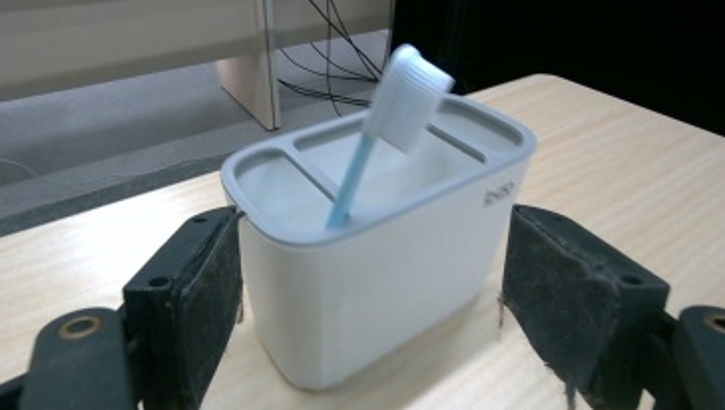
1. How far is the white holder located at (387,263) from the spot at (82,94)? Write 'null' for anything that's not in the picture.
231.1 centimeters
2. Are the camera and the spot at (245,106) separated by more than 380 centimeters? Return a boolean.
false
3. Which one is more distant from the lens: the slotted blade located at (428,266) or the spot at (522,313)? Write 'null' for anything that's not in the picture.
null
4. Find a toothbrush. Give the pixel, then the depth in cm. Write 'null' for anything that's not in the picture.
(387,130), 13.0 centimeters
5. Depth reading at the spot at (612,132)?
47.1 centimeters
